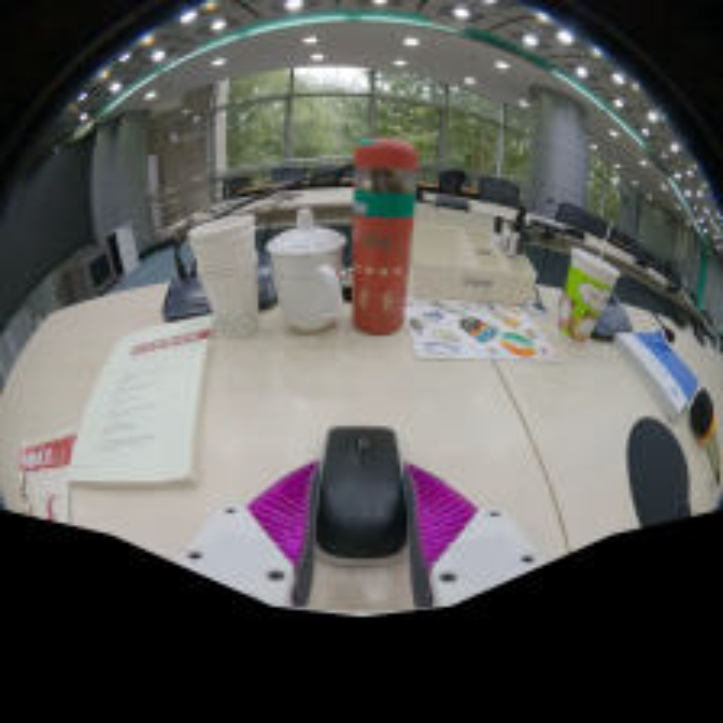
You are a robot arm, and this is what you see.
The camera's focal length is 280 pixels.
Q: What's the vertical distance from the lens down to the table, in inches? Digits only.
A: 8
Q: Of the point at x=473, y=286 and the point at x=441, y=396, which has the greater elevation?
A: point at x=473, y=286
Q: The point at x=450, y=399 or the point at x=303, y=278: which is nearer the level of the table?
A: point at x=450, y=399
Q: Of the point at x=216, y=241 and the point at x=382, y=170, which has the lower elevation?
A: point at x=216, y=241
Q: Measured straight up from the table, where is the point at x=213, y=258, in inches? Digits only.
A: 4
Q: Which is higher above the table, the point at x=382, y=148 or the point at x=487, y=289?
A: point at x=382, y=148
